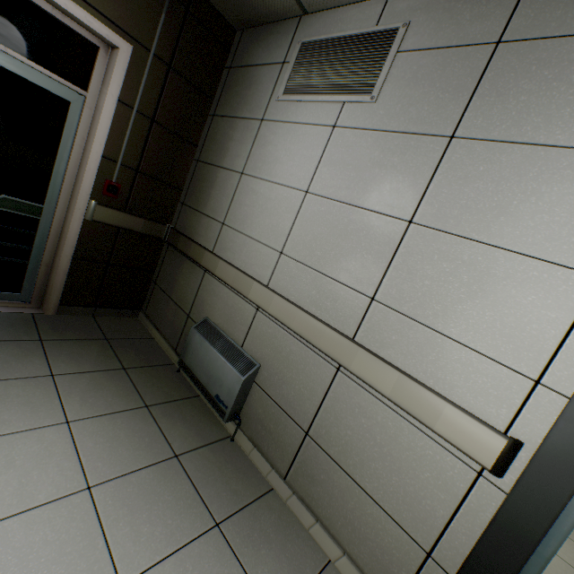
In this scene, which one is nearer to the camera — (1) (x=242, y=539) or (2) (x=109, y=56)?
(1) (x=242, y=539)

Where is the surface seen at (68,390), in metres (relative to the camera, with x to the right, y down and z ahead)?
(-1.55, 0.74, 2.04)

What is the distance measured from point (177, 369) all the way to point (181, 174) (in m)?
2.07

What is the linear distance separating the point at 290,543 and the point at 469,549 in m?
0.93

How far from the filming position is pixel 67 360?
232 centimetres

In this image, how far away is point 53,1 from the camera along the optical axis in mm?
2041

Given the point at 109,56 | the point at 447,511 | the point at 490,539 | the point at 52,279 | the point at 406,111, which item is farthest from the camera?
the point at 52,279

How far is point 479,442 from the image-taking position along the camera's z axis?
4.21 feet

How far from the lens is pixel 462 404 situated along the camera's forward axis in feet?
4.52

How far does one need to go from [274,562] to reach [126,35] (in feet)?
12.7

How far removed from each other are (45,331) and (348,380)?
264 centimetres

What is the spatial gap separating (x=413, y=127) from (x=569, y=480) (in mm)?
1822

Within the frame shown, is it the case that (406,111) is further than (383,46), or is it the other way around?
(383,46)

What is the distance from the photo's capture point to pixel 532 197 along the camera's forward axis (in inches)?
51.6

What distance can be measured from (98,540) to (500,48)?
121 inches

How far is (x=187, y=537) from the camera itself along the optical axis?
147 cm

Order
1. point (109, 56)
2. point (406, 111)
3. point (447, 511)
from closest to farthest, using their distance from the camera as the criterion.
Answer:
point (447, 511) → point (406, 111) → point (109, 56)

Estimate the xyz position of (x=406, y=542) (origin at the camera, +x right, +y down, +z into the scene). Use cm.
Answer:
(61, 129, 145)

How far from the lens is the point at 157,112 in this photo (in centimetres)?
276

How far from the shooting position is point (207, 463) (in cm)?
194

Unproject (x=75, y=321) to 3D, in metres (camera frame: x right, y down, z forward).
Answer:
(-2.11, 0.35, 2.87)

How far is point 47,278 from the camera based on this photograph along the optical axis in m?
2.79

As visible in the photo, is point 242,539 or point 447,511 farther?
point 242,539
